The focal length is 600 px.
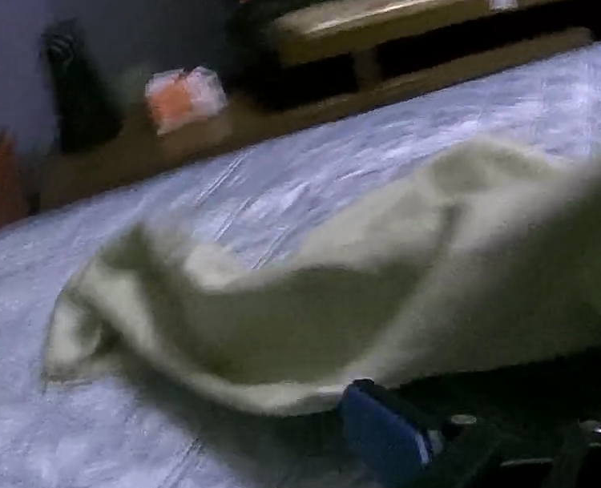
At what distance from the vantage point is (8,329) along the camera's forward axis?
36.7cm

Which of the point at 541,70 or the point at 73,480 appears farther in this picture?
the point at 541,70

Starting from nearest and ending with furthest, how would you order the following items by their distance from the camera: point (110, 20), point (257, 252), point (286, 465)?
1. point (286, 465)
2. point (257, 252)
3. point (110, 20)

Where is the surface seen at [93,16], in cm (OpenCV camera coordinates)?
(-48.6, -56.6, 134.9)

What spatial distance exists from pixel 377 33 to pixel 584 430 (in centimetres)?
86.9

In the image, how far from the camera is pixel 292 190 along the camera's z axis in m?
0.454

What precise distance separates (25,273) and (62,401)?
170 millimetres

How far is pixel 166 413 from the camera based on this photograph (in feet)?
0.920

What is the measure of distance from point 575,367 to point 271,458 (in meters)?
0.142

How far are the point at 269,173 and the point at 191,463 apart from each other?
0.940 feet

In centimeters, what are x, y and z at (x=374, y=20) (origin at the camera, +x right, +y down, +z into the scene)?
(12.3, -33.7, 87.7)

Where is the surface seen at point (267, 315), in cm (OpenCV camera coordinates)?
(-1.4, 3.0, 25.3)

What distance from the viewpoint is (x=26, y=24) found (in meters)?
1.313

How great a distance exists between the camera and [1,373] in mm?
328

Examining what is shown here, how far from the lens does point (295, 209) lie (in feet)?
1.412

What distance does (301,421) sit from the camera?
26.2 centimetres

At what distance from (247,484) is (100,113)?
1.132 meters

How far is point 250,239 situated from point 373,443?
0.939 feet

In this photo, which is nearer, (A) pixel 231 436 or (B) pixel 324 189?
(A) pixel 231 436

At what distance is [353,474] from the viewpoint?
231mm

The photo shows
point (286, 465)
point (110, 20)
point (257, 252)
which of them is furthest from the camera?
point (110, 20)

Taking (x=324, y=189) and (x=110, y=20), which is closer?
(x=324, y=189)

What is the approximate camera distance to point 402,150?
466mm
